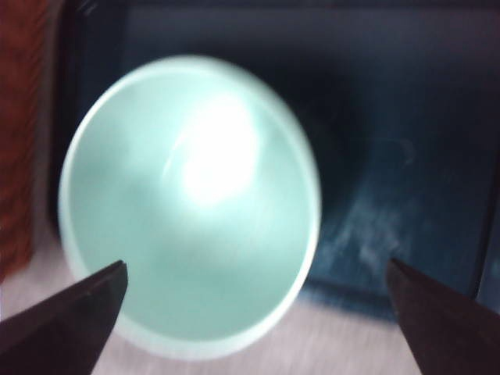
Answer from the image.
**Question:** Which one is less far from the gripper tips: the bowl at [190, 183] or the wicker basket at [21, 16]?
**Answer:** bowl

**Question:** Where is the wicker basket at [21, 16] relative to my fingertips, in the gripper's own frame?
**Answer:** left: 13.8 cm, up: 9.1 cm, forward: 12.4 cm

